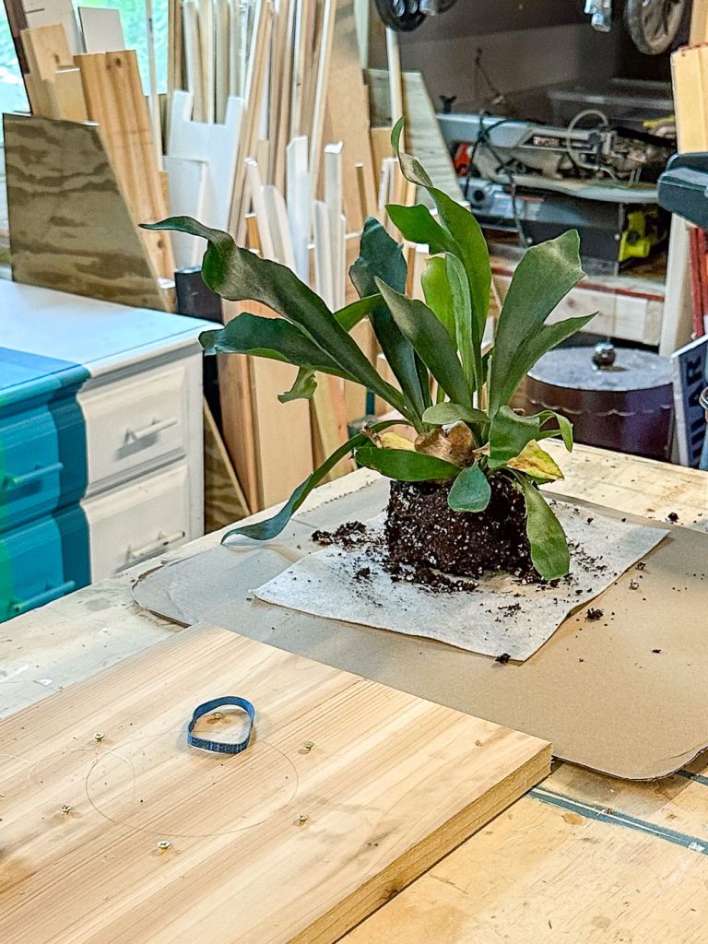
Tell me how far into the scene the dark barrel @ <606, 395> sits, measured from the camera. Approximately 307.7 cm.
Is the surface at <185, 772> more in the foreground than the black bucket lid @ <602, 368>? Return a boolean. True
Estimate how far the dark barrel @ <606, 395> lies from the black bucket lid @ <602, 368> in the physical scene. Approximately 8.4 cm.
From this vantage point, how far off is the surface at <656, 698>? Approximately 189.8 cm.
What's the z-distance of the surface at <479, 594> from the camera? Approximately 205.2 cm.
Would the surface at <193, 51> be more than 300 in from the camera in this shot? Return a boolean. False
